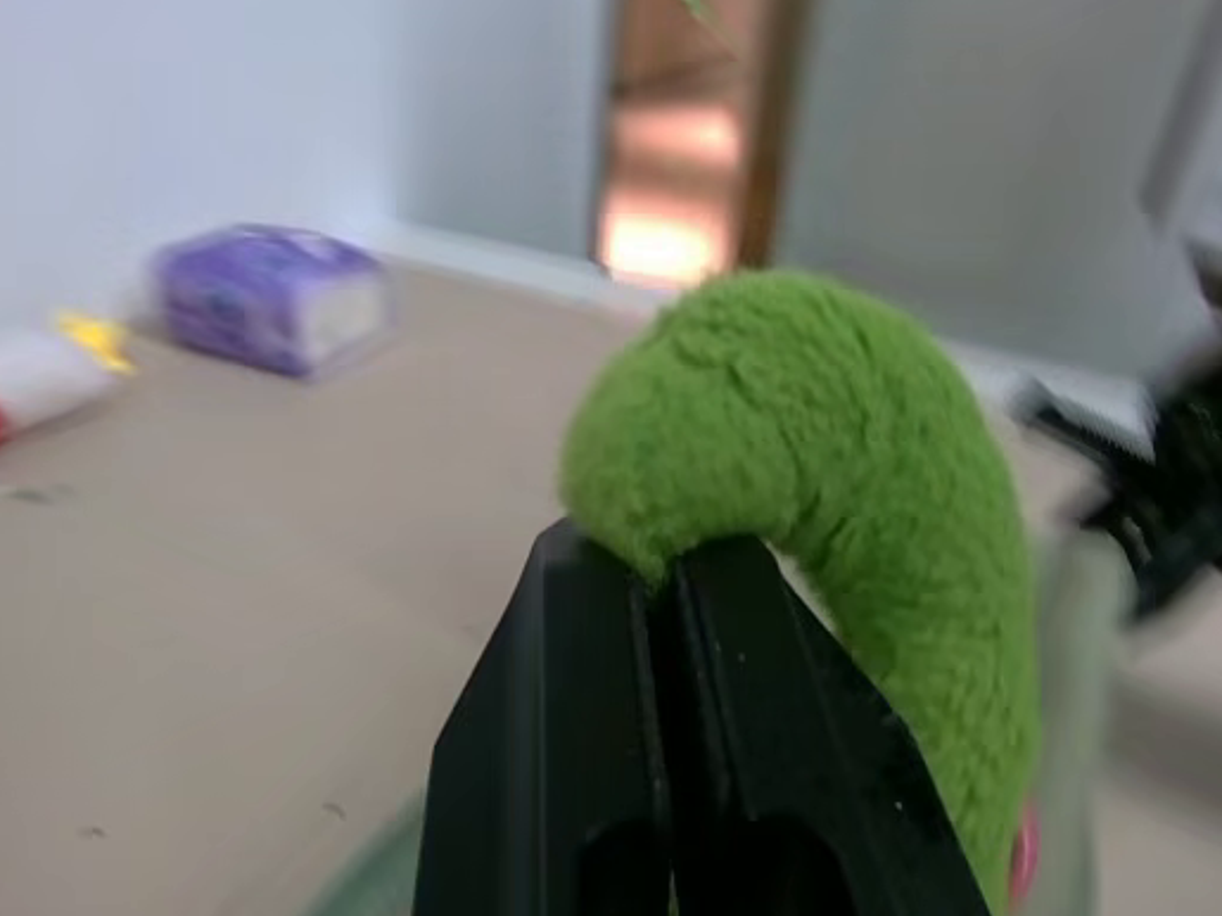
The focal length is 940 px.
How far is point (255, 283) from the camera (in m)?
0.58
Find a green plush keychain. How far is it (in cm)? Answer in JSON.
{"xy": [781, 409], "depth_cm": 8.3}
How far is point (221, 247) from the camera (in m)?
0.60
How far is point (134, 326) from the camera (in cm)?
64.2
